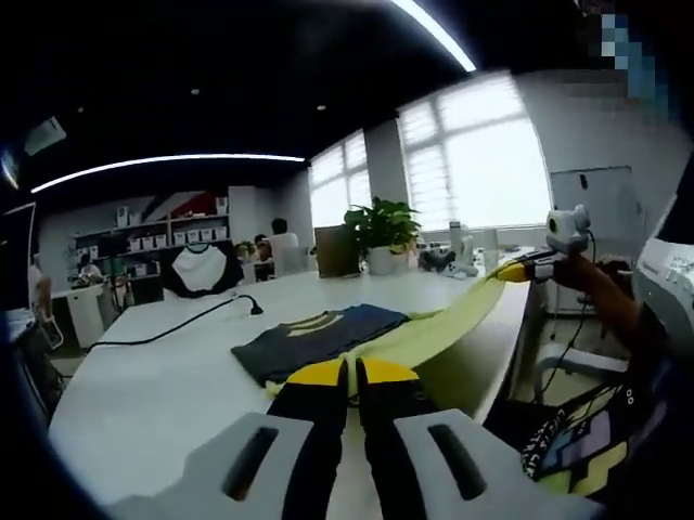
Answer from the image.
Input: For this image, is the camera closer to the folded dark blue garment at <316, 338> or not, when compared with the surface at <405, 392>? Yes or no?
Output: No
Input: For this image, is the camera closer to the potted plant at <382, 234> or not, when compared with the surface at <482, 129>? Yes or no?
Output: Yes
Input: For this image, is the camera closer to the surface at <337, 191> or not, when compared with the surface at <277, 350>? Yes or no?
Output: No
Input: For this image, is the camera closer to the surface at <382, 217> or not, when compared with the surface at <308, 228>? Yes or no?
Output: Yes
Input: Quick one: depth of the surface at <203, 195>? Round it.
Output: 429 cm
